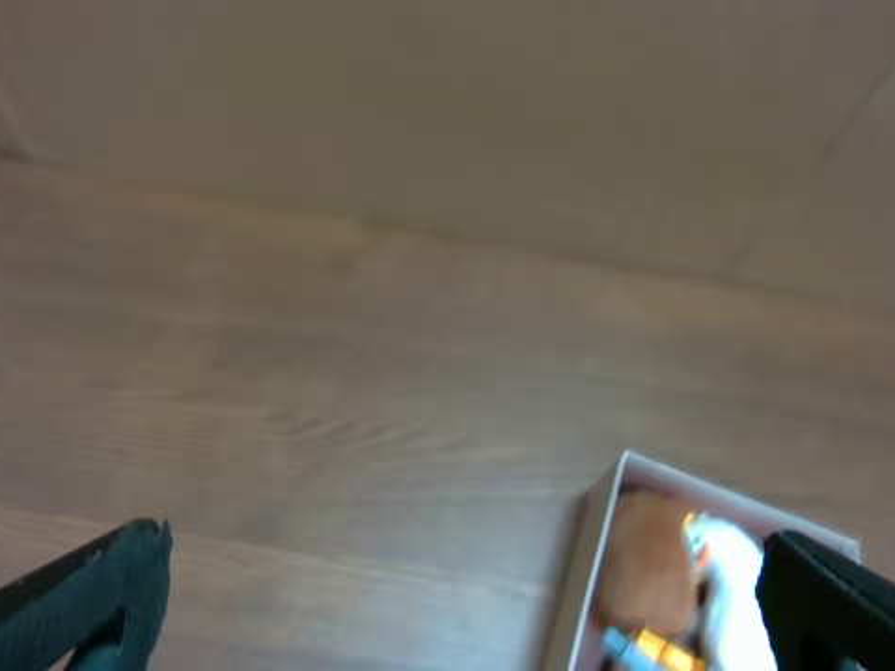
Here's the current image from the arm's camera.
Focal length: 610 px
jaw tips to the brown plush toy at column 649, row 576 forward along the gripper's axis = 241 mm.
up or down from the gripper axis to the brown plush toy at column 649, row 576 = Down.
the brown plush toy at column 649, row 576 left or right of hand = Right.
